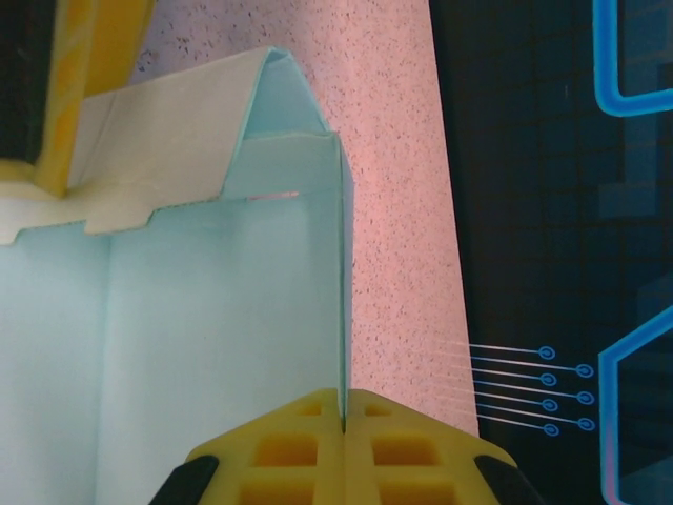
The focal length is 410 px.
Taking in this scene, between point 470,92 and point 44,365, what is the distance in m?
0.449

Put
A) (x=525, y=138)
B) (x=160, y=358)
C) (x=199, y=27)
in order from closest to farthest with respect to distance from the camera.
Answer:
(x=160, y=358), (x=199, y=27), (x=525, y=138)

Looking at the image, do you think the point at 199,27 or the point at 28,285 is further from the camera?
the point at 199,27

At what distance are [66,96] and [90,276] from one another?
105mm

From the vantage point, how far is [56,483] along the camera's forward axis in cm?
14.5

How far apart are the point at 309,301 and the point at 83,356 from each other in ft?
0.298

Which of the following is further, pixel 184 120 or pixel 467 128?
pixel 467 128

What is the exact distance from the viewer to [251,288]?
0.147 m

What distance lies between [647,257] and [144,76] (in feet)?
1.521

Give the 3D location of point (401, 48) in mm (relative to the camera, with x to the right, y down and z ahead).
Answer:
(56, -186, 366)

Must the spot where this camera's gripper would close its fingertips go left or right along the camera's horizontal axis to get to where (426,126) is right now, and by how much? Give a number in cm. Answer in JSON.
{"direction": "right", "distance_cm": 8.7}

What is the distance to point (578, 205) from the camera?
426mm

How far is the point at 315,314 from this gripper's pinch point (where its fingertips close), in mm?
46

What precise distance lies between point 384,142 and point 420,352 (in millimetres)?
200

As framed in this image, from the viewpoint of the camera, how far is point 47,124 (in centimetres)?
6.4

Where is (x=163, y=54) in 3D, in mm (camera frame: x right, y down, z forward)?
(-76, -88, 177)

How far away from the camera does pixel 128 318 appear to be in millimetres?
160

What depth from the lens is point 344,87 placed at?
29.2 centimetres

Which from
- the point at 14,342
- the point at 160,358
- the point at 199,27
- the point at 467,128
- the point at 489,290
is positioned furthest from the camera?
the point at 489,290

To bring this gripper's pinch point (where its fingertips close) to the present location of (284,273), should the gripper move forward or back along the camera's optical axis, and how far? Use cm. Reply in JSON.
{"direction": "forward", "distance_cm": 4.9}

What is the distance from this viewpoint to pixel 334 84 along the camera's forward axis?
0.282m

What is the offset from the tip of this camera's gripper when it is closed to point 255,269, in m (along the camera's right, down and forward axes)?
(-0.031, -0.030, 0.054)

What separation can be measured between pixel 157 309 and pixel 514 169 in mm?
408

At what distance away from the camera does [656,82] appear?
1.191 ft

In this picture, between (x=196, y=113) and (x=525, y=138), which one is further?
(x=525, y=138)

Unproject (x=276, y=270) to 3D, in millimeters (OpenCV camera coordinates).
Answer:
(-22, 5, 144)

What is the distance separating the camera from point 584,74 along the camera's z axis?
38.8 cm
